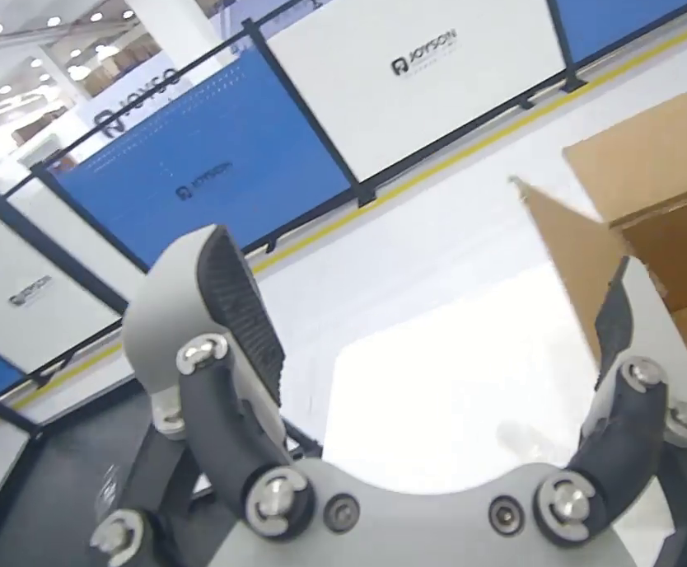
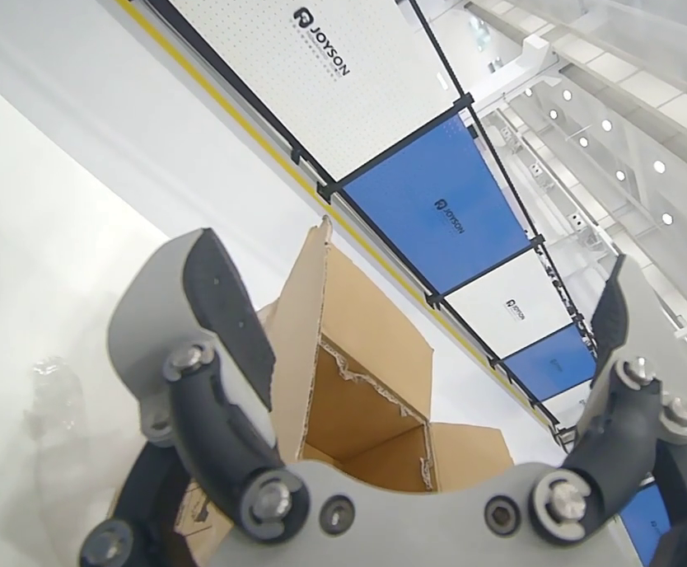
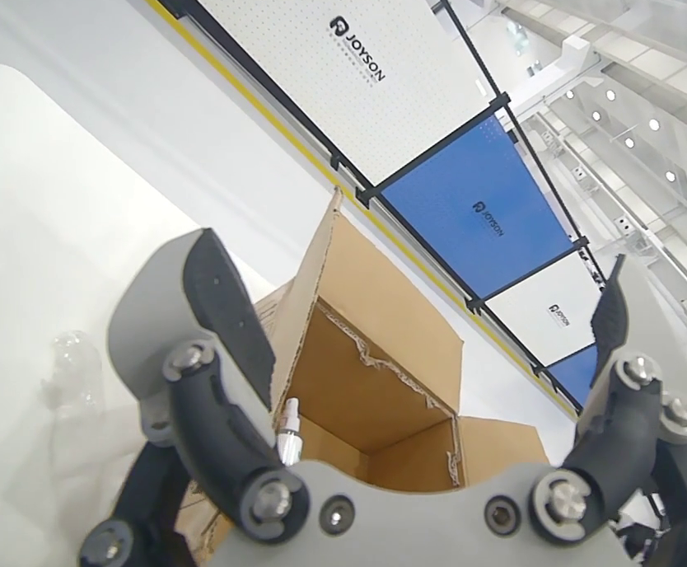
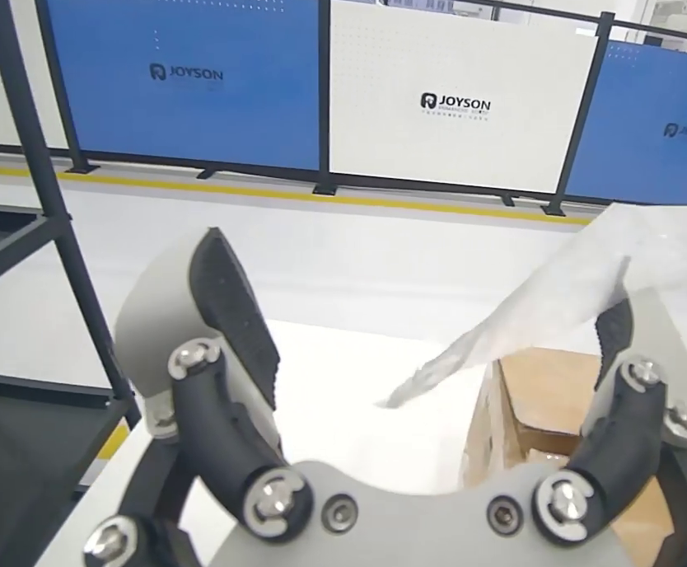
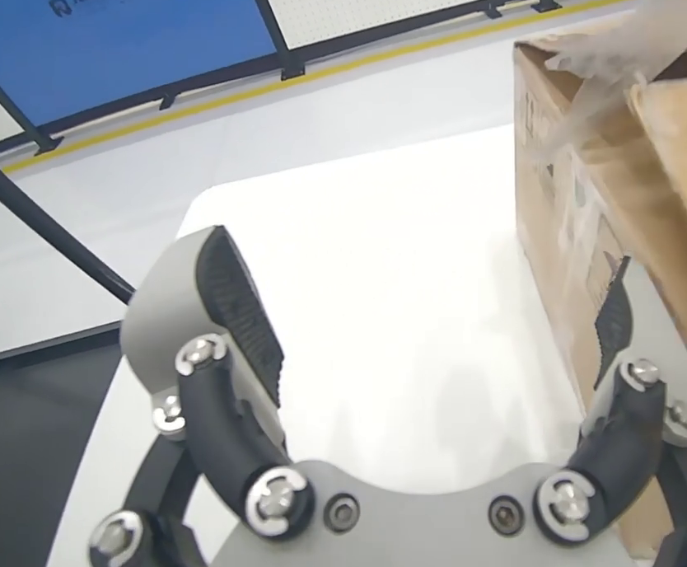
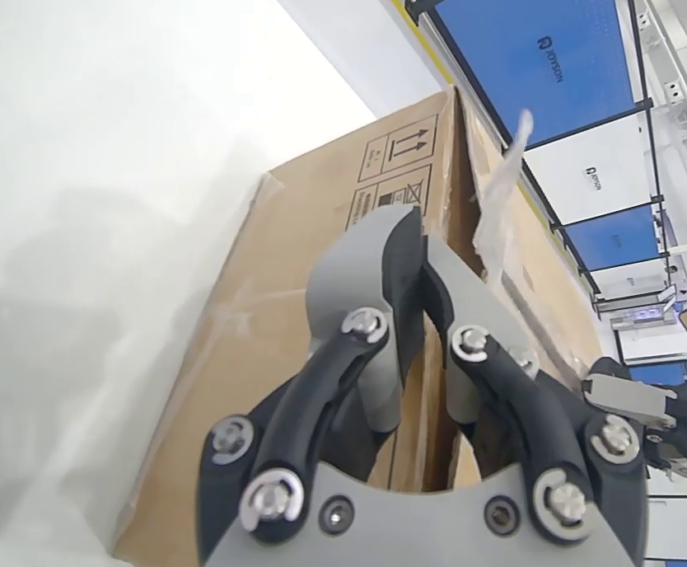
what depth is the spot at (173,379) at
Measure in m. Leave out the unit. 0.24
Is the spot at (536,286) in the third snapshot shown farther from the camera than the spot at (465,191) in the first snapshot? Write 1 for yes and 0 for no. 1
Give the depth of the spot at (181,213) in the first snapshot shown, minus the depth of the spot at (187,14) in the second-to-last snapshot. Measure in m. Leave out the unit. 0.67
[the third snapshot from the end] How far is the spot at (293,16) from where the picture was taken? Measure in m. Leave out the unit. 1.95
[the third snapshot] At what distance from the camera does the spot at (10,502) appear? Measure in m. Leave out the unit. 0.32
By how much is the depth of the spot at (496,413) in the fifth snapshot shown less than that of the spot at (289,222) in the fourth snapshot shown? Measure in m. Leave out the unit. 1.91
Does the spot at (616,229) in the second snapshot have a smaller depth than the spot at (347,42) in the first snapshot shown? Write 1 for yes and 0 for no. 0
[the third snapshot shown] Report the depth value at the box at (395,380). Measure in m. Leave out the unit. 0.49
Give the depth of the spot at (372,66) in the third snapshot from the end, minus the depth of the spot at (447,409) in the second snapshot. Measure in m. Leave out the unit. -0.78
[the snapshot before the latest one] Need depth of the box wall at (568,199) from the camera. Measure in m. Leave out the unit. 0.16
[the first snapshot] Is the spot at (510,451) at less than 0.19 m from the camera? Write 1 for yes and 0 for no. 0
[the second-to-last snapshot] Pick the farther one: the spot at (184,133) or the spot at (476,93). spot at (184,133)
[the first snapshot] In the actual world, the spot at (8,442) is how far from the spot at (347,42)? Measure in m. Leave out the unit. 3.09
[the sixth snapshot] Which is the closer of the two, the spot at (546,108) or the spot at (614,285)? spot at (546,108)
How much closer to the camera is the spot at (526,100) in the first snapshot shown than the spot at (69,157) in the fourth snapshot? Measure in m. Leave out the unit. 0.41
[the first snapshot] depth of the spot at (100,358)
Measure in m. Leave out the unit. 2.99
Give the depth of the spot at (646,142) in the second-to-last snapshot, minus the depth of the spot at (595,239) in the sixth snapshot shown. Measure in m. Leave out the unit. -4.07
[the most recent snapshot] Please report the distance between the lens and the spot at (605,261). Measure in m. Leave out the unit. 4.65
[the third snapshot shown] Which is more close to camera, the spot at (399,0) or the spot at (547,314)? spot at (399,0)
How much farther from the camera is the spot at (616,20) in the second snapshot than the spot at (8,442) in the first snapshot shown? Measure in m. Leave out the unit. 3.79
